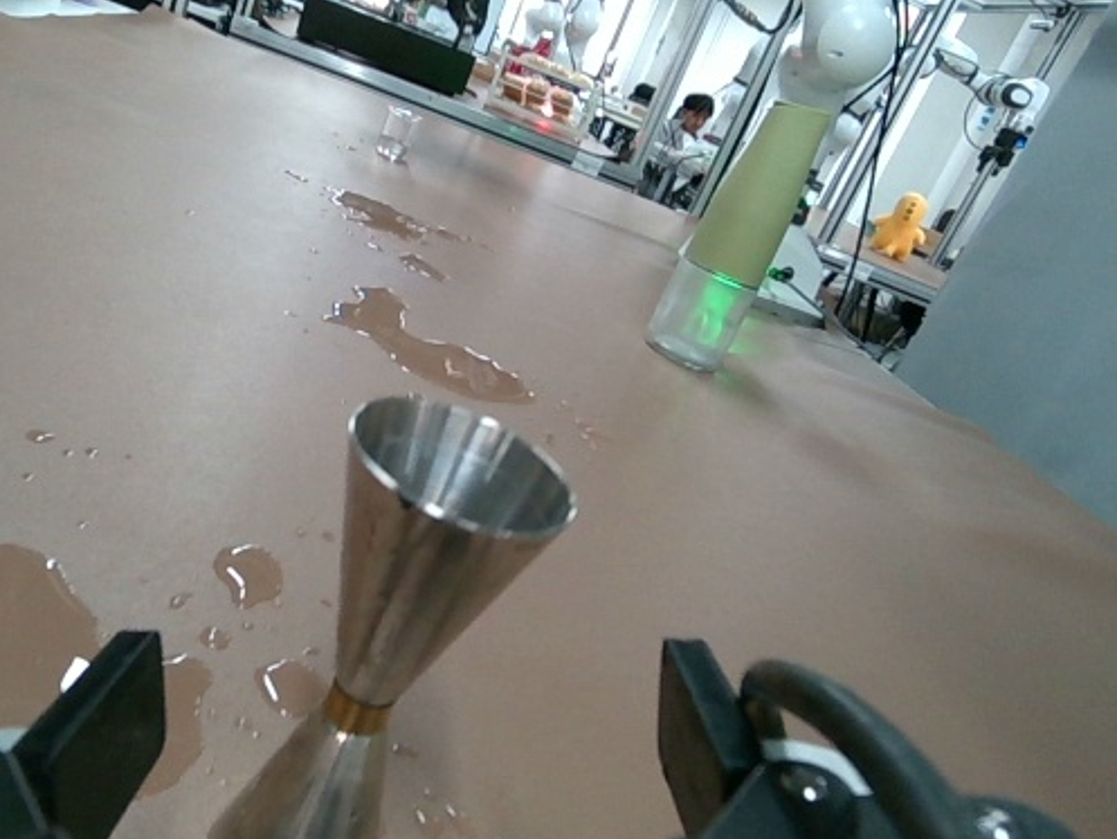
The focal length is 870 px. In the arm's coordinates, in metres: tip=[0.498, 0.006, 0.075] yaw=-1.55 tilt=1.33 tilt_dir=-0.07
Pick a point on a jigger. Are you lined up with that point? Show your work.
Jigger: pixel (464, 536)
Where the gripper would land if lowered straight down: (413, 683)
Error right in the picture ≈ -0.001 m
Error up in the picture ≈ 0.000 m
Picture right, in the arm's axes = (cos(yaw), sin(yaw)) = (cos(-1.55), sin(-1.55)) = (0.021, -1.000)
Picture up, in the arm's axes = (-sin(yaw), cos(yaw)) = (1.000, 0.021)
Move = error right * picture right + error up * picture up = -0.001 * (0.021, -1.000) + 0.000 * (1.000, 0.021) = (0.000, 0.001) m
New position = tip + move = (0.498, 0.006) + (0.000, 0.001) = (0.498, 0.007) m
Length of the move = sqrt(0.000^2 + 0.001^2) = 0.001 m
Lined up (within 0.02 m)? 0.001 < 0.02, so yes
